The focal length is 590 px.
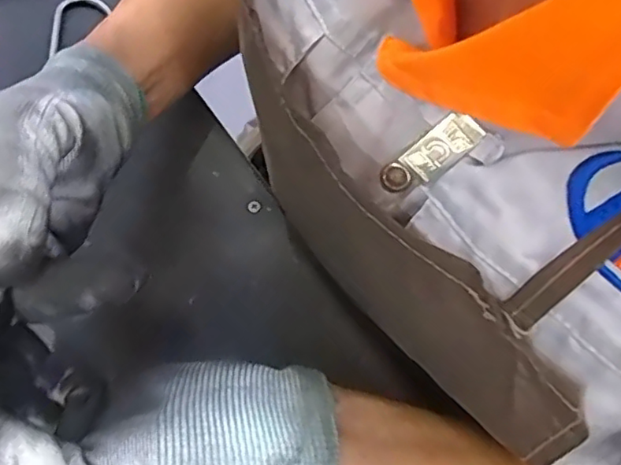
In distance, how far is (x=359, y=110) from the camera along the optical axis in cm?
22.4

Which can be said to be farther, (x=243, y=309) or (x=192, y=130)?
(x=192, y=130)

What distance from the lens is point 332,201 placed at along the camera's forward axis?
0.20m

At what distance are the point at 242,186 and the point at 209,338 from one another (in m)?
0.10

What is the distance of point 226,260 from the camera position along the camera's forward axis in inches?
13.59

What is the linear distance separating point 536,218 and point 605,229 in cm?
1.9

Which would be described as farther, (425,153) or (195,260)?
(195,260)

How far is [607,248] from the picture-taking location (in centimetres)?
15.0

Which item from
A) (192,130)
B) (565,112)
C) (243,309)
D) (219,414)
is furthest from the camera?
(192,130)

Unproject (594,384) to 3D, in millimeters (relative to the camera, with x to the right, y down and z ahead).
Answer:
(75, 40, 166)

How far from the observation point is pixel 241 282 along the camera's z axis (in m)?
0.34

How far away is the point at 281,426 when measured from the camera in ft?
0.66

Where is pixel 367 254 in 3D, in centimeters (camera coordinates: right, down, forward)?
(1.9, 0.7, 20.1)

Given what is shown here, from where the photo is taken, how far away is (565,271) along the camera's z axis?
0.16 m

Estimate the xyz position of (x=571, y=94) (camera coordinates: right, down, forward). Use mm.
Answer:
(59, -31, 139)

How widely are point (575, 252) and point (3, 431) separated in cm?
17.6

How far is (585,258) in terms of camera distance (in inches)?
6.07

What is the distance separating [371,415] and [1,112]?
180 millimetres

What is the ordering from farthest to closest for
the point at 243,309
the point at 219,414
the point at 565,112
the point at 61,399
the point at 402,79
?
the point at 243,309 → the point at 61,399 → the point at 219,414 → the point at 402,79 → the point at 565,112

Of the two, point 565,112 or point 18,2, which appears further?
point 18,2

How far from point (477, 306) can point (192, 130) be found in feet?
0.83

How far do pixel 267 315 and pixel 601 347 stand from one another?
0.653 ft

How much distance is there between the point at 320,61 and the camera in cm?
21.9
